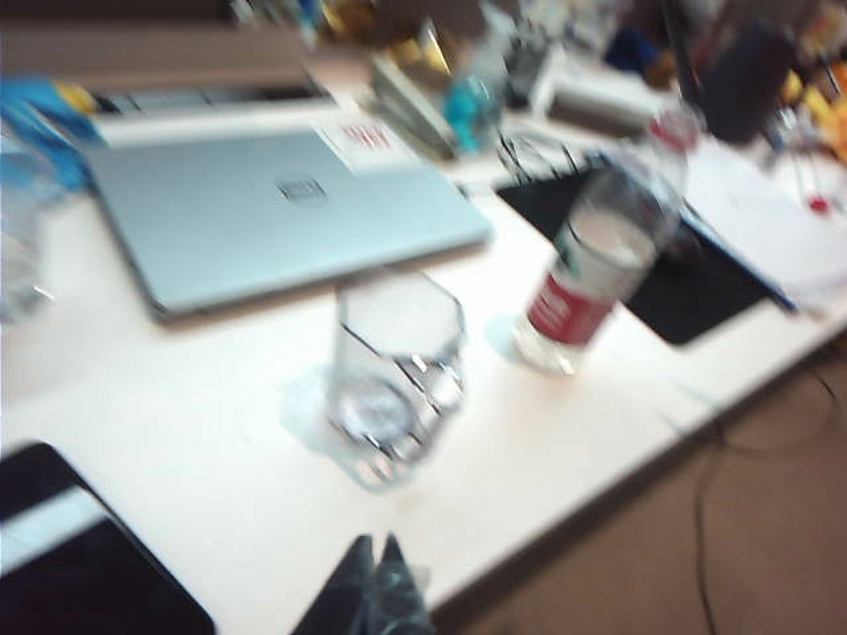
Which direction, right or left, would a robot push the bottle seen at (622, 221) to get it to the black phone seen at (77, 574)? left
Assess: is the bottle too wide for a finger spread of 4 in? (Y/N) N
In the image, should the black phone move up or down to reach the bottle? up
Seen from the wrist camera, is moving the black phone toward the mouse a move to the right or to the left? right
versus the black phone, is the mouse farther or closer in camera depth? farther
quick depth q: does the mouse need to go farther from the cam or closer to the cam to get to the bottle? closer
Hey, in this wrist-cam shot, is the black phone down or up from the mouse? down
